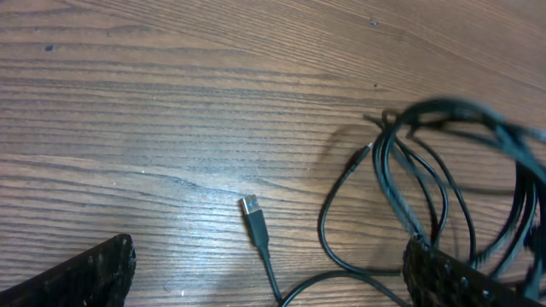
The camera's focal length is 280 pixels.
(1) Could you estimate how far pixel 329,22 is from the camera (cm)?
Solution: Roughly 31.6 centimetres.
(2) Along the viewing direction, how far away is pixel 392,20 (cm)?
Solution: Roughly 36.4 centimetres.
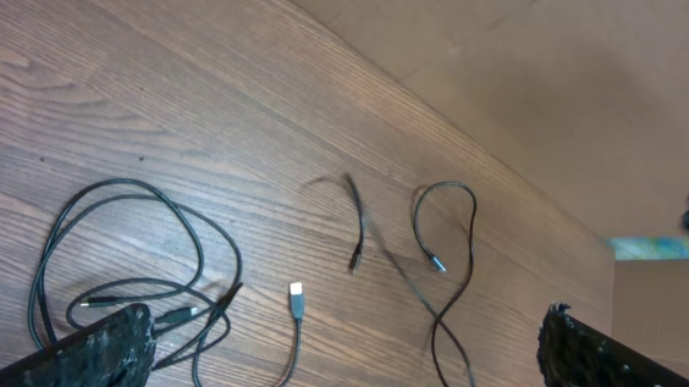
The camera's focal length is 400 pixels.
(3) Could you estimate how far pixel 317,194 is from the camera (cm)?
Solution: Roughly 53.0 centimetres.
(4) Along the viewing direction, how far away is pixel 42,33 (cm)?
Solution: Roughly 38.9 centimetres.
